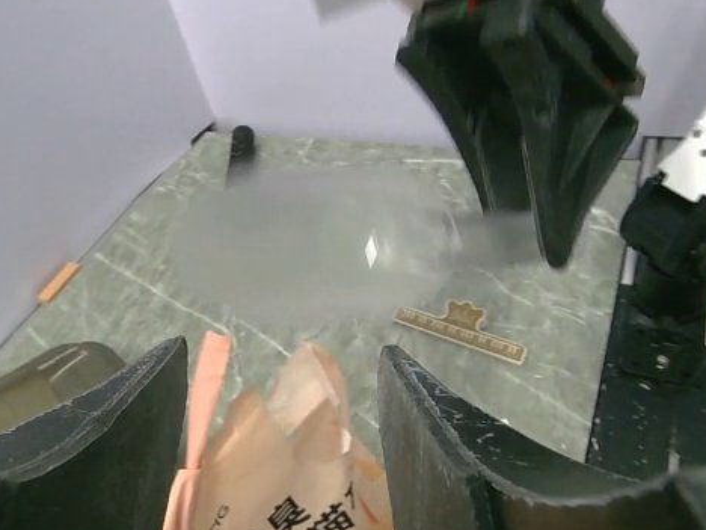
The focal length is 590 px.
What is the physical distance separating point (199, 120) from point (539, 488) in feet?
3.58

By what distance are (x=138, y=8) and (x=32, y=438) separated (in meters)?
0.96

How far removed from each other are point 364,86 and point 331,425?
2.213 feet

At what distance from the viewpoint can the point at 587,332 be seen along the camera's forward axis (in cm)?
62.2

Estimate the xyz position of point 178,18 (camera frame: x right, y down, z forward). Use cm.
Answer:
(-28.9, -40.8, 96.9)

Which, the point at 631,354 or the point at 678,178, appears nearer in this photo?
the point at 678,178

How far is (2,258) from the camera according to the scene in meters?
0.77

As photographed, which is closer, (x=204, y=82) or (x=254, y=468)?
(x=254, y=468)

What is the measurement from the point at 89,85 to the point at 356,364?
575 mm

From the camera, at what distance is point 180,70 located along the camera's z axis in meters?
1.01

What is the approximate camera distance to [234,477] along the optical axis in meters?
0.30

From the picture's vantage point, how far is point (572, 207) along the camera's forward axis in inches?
11.42

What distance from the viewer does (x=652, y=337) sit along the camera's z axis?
0.59 meters

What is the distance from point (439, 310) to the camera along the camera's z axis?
67.4 centimetres

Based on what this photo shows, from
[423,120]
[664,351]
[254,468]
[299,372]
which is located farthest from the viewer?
[423,120]

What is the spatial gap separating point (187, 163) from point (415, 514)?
975 mm

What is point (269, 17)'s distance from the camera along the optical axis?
0.90m

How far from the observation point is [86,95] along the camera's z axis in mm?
844

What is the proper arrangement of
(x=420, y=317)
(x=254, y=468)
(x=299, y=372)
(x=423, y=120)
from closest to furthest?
(x=254, y=468), (x=299, y=372), (x=420, y=317), (x=423, y=120)

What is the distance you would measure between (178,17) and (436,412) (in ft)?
3.33

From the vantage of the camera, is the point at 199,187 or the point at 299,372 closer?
the point at 299,372

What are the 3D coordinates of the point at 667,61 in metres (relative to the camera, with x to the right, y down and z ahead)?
(0.376, -0.244, 0.744)

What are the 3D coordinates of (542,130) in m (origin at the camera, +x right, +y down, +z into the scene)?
(0.081, -0.058, 0.263)
